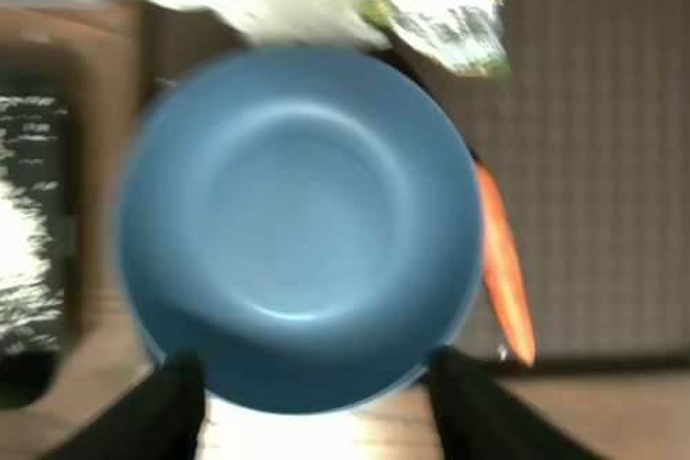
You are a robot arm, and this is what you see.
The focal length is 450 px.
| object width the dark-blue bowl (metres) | 0.204 |
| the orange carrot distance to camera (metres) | 0.282 |
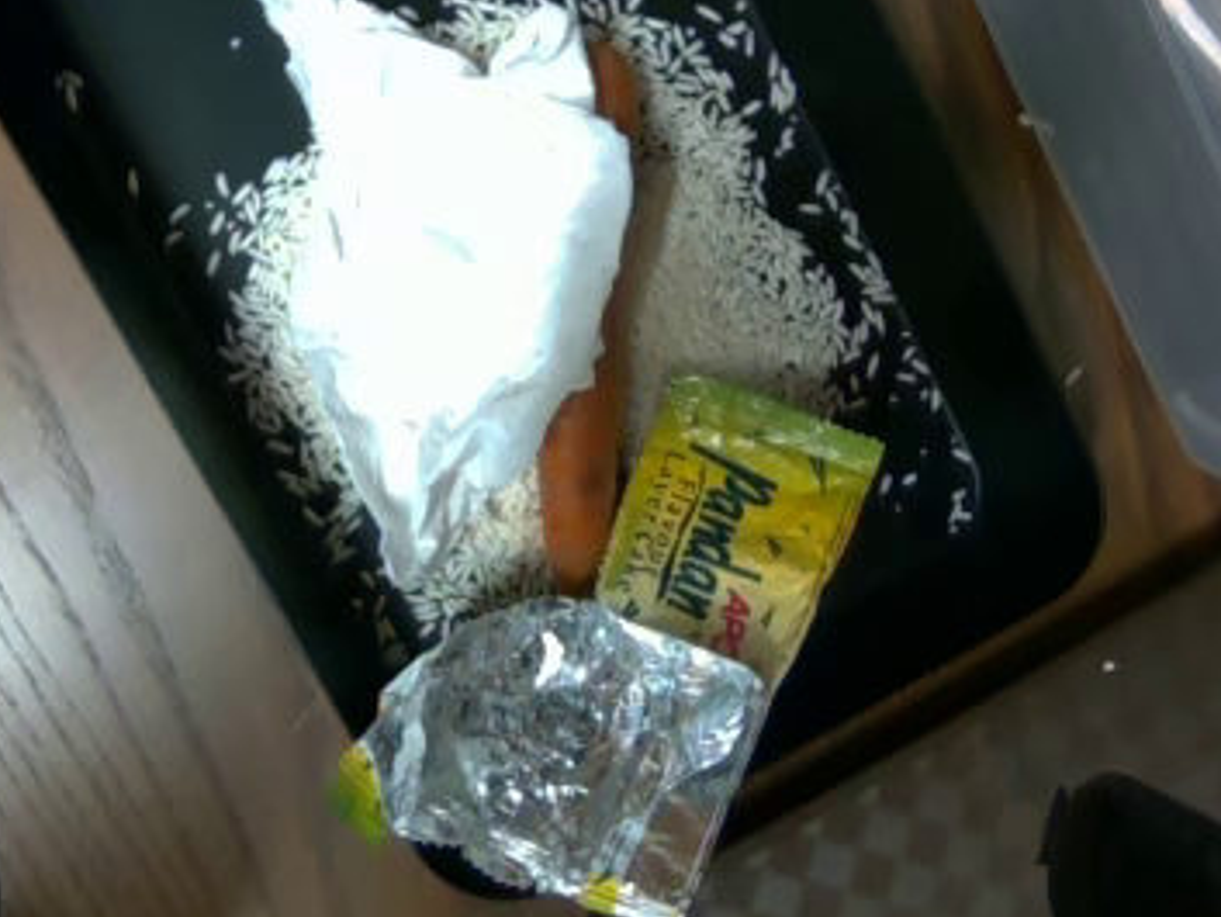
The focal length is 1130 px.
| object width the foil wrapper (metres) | 0.080 |
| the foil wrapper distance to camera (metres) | 0.258 |
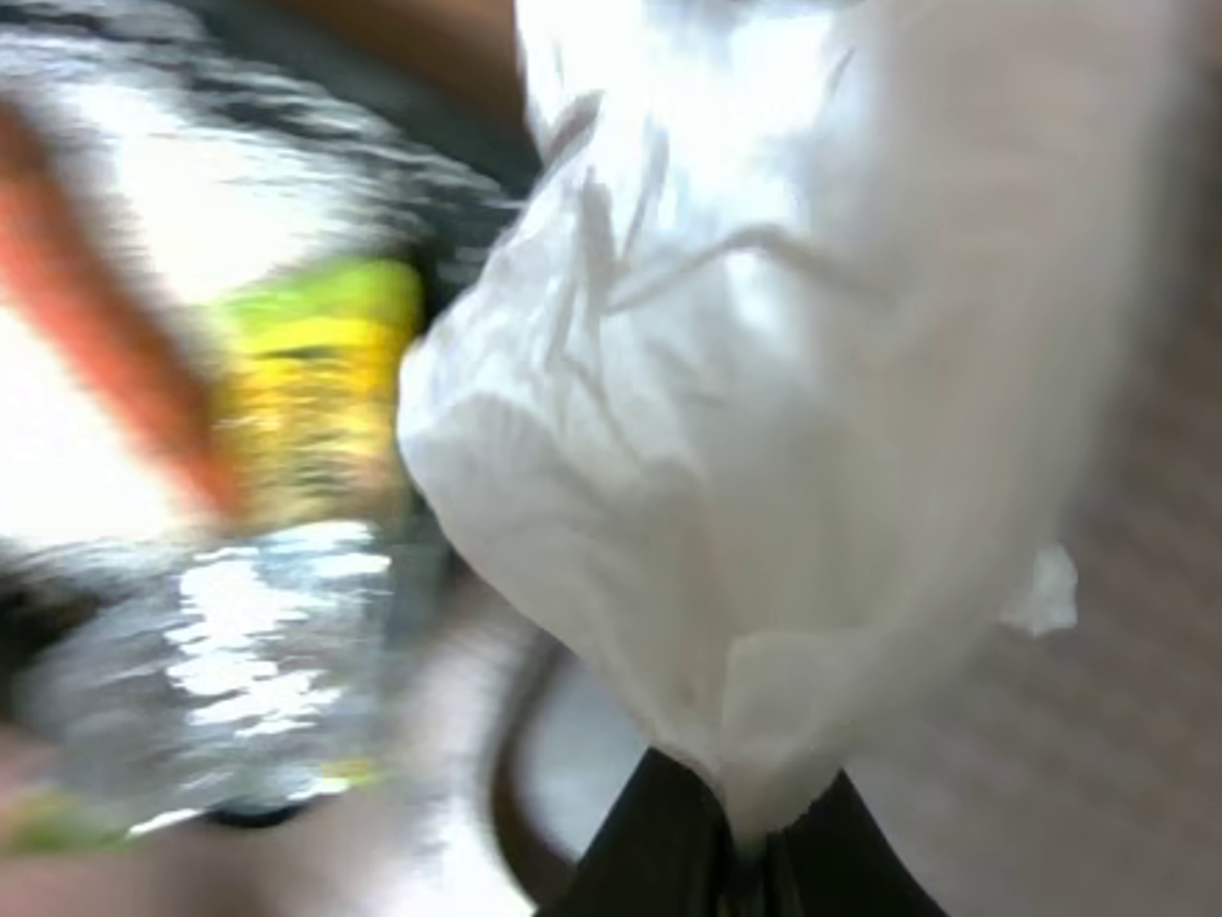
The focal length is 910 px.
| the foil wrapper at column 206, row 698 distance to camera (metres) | 0.217 |
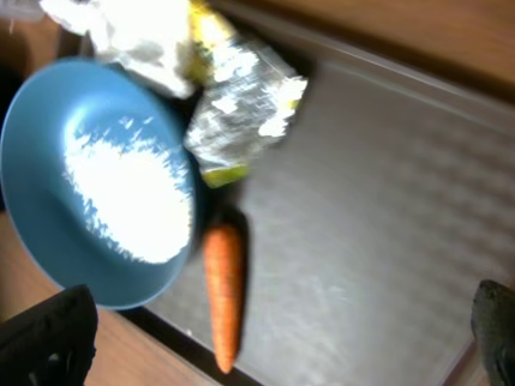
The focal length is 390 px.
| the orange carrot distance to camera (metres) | 0.303 |
